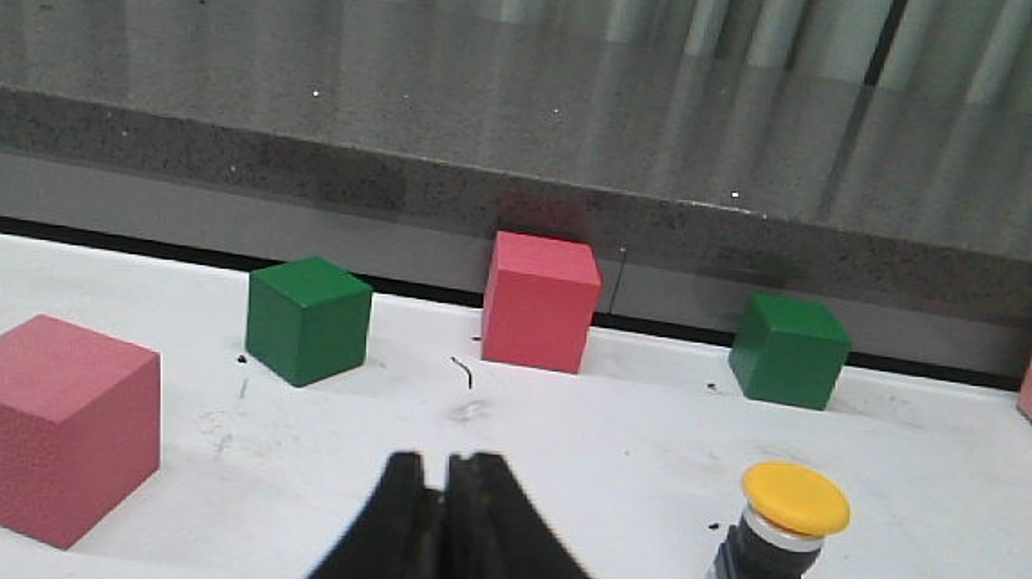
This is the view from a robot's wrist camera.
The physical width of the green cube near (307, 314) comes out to 6.4 centimetres.
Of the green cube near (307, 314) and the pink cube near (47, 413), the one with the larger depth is the green cube.
